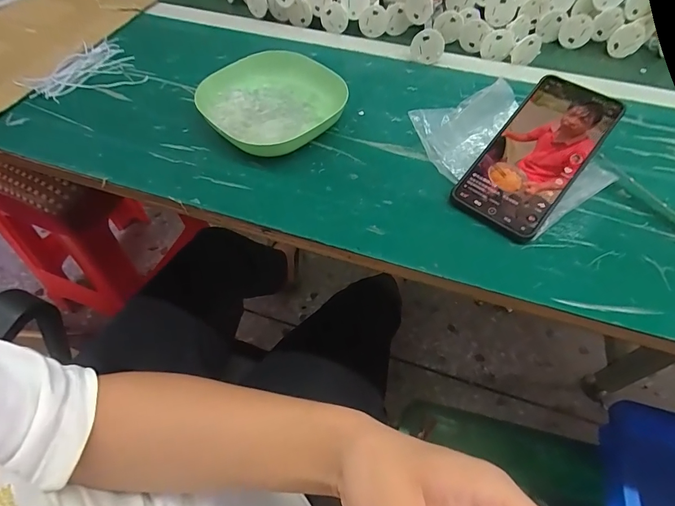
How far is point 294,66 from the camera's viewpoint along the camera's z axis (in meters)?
0.445

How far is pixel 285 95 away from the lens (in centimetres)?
43.9

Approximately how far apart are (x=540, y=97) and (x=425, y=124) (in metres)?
0.108

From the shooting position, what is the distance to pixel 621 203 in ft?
1.194

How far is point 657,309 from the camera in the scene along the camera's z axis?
11.89 inches

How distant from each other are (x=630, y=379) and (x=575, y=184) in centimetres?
81.4

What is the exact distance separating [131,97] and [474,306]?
1027 mm

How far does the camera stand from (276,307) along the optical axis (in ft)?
3.637

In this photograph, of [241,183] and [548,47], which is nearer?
[241,183]

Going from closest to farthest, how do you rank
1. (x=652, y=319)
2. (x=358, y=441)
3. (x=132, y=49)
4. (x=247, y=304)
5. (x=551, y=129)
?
1. (x=358, y=441)
2. (x=652, y=319)
3. (x=551, y=129)
4. (x=132, y=49)
5. (x=247, y=304)

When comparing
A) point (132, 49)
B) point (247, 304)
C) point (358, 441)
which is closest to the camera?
point (358, 441)

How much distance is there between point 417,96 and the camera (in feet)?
1.499

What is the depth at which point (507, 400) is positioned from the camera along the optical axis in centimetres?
100.2

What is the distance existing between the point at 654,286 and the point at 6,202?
0.994 metres

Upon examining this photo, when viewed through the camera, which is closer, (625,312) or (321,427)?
(321,427)

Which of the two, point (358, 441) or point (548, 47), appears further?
point (548, 47)

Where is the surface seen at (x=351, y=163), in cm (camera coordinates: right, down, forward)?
(1.4, -8.8, 38.1)

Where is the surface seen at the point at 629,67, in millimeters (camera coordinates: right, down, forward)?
(393, -251, 536)

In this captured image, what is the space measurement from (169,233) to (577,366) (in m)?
1.316

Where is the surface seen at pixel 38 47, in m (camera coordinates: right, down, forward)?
(-0.468, -0.322, 0.580)

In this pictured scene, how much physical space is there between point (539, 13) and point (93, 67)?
59.6 centimetres

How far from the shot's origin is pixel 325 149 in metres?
0.394

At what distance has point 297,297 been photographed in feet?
3.649
